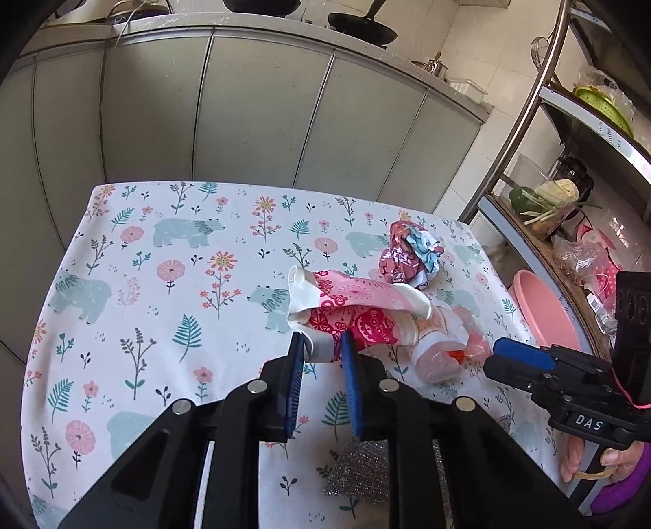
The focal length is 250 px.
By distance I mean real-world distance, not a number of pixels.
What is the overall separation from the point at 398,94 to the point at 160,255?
947mm

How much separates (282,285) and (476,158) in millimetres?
1196

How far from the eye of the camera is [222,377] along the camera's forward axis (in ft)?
0.41

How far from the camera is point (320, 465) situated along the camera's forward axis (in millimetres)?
108

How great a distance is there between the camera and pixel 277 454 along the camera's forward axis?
106 millimetres

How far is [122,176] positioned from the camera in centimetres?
65.9

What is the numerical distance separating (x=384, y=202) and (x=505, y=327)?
973 millimetres

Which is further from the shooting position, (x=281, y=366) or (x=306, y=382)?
(x=306, y=382)

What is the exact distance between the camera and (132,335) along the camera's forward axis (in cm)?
12.0

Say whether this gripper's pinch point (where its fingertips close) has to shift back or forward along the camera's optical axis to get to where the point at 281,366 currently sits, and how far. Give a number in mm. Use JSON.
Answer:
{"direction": "back", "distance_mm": 36}

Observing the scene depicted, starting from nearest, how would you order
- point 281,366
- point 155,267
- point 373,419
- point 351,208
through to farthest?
1. point 373,419
2. point 281,366
3. point 155,267
4. point 351,208

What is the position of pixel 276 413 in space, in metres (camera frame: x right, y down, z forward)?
(-0.015, 0.044, 0.071)

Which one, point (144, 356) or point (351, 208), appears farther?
point (351, 208)

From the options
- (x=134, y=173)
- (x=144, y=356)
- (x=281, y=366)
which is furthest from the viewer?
(x=134, y=173)

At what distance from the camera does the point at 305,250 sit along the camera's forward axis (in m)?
0.22

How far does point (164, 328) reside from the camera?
13.2 centimetres

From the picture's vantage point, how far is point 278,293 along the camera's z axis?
0.588ft

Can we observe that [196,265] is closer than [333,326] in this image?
No

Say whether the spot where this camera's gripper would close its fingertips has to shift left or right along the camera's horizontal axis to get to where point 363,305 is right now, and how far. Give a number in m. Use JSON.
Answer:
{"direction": "right", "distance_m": 0.020}

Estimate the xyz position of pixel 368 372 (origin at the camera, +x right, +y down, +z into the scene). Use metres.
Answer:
(0.017, 0.036, 0.089)

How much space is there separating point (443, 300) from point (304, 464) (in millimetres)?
199

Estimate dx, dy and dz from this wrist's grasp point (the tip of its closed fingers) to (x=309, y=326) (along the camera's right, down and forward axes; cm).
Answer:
(-0.7, -1.1, -1.1)

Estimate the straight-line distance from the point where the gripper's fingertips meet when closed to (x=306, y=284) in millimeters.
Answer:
35

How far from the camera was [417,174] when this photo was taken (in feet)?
3.36

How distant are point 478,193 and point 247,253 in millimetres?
654

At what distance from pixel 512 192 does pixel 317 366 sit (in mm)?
652

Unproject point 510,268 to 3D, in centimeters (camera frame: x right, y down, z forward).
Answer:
(57.7, -2.6, 62.1)
